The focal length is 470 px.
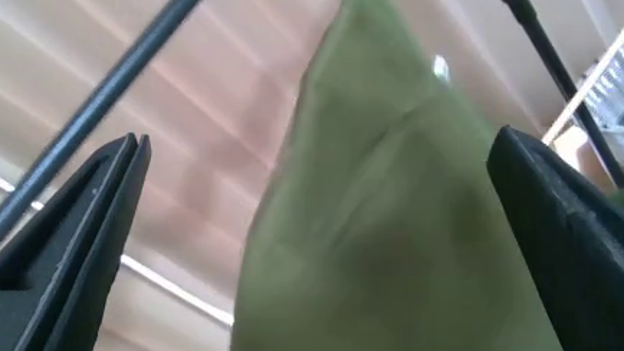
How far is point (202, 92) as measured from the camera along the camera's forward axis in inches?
26.10

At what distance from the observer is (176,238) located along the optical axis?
0.70 metres

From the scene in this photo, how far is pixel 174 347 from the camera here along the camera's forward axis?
74.3 cm

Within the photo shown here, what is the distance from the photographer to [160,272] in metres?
0.70

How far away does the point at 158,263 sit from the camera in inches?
27.39

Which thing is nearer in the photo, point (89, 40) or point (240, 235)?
point (89, 40)

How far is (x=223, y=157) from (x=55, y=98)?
246 millimetres

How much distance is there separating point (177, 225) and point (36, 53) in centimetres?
30.0

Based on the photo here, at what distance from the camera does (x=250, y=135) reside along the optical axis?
72.2 centimetres

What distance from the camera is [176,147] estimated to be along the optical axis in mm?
664

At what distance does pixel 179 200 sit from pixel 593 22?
1.12m

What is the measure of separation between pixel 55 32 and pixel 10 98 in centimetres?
9.7

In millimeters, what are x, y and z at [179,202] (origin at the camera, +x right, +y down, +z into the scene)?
(-199, 39, 688)

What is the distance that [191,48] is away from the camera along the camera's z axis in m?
0.64

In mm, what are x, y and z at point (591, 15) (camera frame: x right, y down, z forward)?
(693, -399, 1186)

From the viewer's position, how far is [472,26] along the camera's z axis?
900 mm

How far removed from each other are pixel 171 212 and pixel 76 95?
0.696 feet

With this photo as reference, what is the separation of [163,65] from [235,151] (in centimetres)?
16.8

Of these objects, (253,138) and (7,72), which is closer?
(7,72)

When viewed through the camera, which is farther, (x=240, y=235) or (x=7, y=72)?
(x=240, y=235)

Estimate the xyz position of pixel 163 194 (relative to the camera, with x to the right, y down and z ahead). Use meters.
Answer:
(-0.217, 0.028, 0.672)
